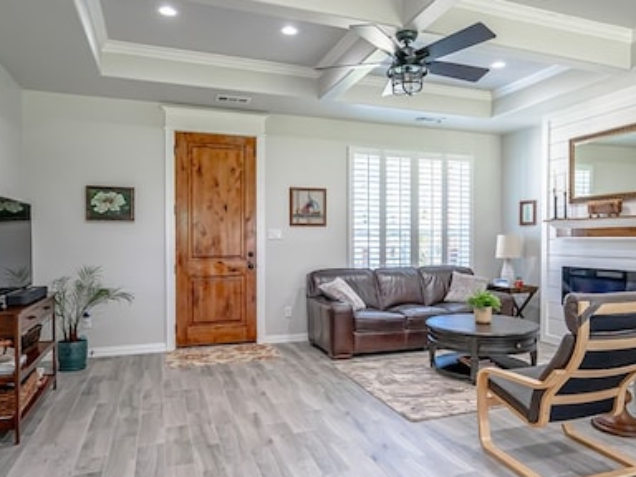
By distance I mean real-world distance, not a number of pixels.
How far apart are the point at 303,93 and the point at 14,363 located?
3592mm

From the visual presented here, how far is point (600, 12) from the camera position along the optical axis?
3.90 meters

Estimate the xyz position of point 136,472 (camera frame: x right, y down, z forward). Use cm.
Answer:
(-98, 128, 275)

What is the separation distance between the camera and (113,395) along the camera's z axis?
4100 millimetres

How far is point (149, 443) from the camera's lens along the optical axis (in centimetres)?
315

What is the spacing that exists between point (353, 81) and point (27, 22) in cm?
263

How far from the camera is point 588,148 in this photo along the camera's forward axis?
5.27 m

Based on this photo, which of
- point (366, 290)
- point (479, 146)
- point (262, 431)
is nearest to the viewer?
point (262, 431)

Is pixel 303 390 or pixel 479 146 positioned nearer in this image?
pixel 303 390

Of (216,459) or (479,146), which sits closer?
(216,459)

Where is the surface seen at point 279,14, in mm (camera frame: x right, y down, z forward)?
(-258, -1541, 3430)

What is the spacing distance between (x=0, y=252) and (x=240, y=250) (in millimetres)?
2739

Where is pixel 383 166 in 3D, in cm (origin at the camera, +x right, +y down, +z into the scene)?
(88, -95, 648)

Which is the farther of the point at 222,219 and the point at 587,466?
the point at 222,219

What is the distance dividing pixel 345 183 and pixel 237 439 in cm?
383

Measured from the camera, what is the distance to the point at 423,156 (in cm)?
664

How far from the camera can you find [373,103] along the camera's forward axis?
18.2 ft

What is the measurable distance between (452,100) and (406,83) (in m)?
2.72

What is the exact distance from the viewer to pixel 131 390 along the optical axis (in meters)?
4.23

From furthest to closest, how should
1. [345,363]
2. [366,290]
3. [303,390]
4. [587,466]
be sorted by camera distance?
[366,290] → [345,363] → [303,390] → [587,466]

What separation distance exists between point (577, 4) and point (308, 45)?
7.43 feet

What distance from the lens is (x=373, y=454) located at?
2906mm

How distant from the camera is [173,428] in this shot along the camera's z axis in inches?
133
